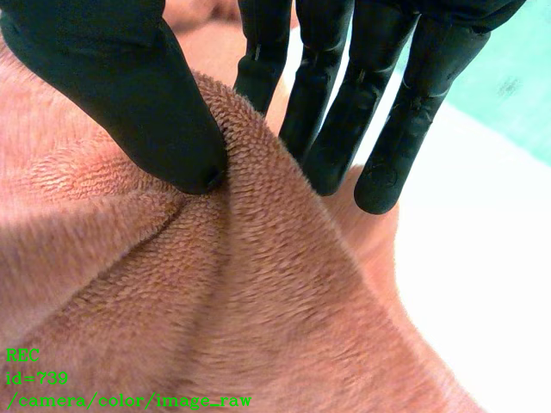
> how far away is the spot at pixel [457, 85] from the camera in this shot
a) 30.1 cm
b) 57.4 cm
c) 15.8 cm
b
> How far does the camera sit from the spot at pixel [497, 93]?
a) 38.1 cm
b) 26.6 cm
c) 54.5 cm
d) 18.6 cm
c
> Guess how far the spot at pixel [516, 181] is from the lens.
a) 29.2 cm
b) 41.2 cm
b
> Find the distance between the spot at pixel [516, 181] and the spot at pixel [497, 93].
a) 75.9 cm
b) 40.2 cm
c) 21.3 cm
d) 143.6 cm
c
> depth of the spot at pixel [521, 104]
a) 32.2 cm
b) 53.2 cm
b
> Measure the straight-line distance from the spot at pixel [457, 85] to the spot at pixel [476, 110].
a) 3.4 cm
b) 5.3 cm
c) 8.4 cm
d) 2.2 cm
b
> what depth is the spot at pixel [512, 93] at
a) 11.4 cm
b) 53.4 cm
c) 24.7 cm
b
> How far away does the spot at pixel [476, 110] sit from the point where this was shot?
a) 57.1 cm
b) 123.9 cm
a
